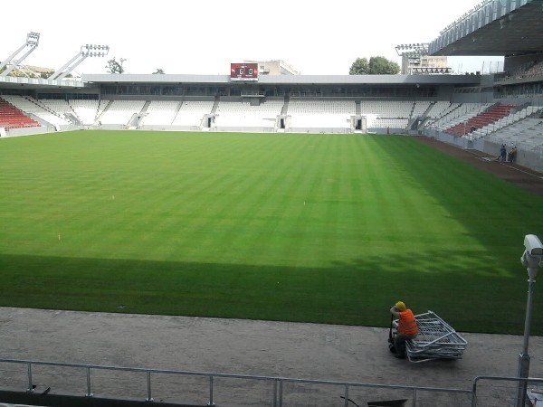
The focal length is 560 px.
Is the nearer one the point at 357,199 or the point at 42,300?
the point at 42,300

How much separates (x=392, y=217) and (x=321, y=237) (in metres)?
4.03

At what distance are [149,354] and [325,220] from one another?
36.4ft

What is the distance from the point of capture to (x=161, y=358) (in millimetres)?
9719

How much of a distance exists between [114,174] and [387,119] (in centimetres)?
5103

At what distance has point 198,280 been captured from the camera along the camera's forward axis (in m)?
13.7

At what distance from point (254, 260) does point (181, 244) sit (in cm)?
267

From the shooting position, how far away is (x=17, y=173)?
3081 centimetres

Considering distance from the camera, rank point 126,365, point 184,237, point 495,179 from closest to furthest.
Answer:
point 126,365 → point 184,237 → point 495,179

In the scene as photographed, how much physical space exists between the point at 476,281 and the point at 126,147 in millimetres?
37549

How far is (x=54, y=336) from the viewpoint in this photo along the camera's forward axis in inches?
419

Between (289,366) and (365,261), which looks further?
(365,261)

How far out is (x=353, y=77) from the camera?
7581 cm

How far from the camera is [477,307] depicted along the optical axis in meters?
12.1

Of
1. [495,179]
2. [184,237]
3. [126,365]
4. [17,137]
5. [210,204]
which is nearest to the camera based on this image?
[126,365]

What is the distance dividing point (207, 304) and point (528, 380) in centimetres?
699

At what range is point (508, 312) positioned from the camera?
39.0 feet

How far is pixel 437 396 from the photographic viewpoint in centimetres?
835

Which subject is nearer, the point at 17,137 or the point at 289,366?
the point at 289,366

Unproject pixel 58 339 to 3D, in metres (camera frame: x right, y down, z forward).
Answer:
(-4.01, 2.56, 10.48)

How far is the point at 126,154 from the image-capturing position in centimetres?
4119

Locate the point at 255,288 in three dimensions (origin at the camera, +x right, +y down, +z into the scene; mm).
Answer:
(-376, 2008, 13211)

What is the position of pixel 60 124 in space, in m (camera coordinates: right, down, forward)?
(-27.61, -10.35, 72.75)
